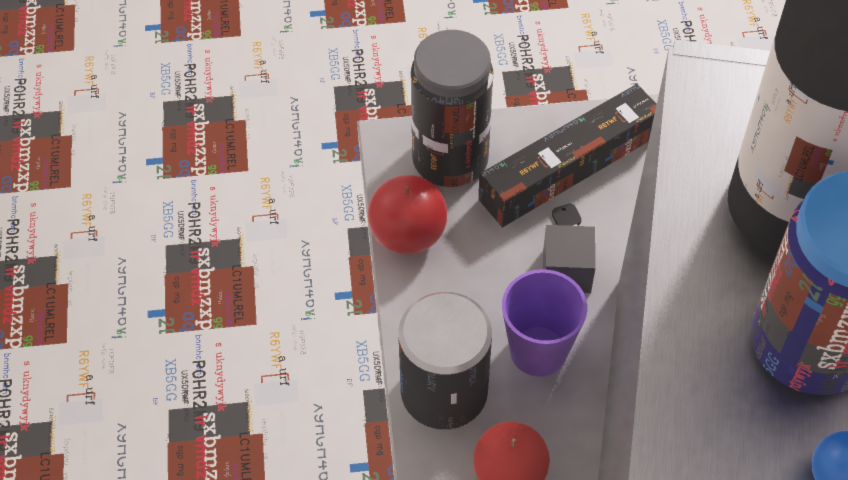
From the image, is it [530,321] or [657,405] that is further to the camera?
[530,321]

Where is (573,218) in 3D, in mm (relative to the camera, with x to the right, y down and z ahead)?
(136, -20, 1331)

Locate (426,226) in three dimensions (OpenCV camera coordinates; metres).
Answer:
(0.002, -0.012, 1.270)

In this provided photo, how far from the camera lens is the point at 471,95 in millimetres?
1245

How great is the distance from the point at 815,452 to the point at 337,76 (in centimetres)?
176.5

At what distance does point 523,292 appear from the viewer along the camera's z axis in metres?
1.227

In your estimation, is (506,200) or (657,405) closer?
(657,405)

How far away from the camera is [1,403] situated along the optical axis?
218.2 centimetres

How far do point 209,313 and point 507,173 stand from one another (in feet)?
3.450

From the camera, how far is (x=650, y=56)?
2534 millimetres

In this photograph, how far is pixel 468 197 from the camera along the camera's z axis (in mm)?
1349

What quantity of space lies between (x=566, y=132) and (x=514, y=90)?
3.845ft

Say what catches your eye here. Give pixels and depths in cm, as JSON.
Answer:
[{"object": "key", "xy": [566, 215], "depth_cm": 133.3}, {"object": "jar", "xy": [451, 107], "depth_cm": 124.7}]

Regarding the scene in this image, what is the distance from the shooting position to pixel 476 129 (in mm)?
1285

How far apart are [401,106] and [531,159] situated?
117.8cm

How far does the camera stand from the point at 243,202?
7.788 feet

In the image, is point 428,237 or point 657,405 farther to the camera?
point 428,237

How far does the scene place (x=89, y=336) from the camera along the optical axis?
7.357ft
